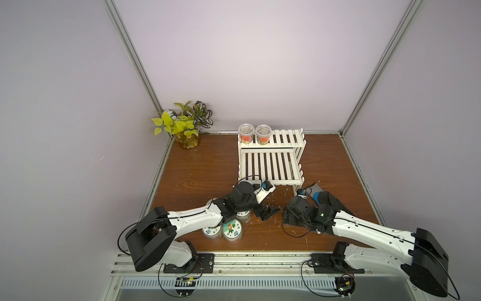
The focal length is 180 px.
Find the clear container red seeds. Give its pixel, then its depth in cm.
(246, 131), 76.8 cm
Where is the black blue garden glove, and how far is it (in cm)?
(325, 198), 92.3 cm
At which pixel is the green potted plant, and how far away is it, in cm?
(185, 125), 97.8 cm
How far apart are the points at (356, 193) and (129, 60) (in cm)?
131.3
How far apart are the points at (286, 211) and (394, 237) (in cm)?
36.1
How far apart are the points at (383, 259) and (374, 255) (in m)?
0.03
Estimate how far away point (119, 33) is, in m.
0.78
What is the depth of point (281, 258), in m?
0.77
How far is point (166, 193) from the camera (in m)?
0.97
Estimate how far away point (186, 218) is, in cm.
49.9
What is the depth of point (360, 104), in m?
1.06
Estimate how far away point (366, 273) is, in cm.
72.9
